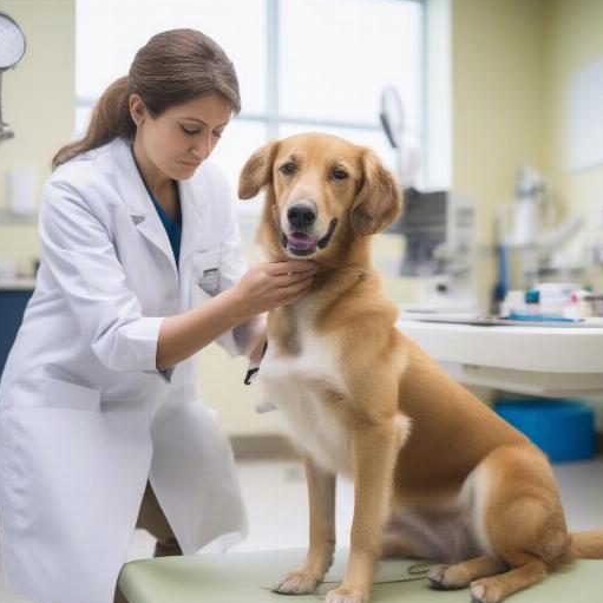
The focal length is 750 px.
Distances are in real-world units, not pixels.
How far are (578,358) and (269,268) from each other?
666mm

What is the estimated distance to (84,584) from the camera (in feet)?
3.91

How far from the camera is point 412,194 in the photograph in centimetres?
314

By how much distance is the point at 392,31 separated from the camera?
15.3 feet

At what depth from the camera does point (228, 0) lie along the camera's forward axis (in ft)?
11.8

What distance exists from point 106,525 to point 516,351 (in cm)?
85

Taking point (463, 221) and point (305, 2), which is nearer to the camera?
point (463, 221)

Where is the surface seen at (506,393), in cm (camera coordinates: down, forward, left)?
(49, 403, -110)

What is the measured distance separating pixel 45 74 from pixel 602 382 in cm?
203

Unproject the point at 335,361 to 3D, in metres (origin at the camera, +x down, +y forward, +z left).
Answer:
(0.08, 1.06, -0.05)

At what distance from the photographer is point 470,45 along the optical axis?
4.59 m

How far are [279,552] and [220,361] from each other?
8.70ft

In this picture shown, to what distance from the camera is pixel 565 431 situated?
3.94 meters

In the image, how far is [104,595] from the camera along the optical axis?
3.91ft

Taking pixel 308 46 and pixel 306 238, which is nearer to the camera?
pixel 306 238

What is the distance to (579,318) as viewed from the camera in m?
1.79

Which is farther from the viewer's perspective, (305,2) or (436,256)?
(305,2)

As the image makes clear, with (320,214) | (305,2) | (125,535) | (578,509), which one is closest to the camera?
(320,214)

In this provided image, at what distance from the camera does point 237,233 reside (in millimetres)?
1639

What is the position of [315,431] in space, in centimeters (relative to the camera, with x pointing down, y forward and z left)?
(19, 113, -2)

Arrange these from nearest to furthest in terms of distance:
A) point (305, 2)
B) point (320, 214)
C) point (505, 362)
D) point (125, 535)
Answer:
point (320, 214) < point (125, 535) < point (505, 362) < point (305, 2)

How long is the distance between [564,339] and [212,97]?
0.78 m

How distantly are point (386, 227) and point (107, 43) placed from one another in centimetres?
185
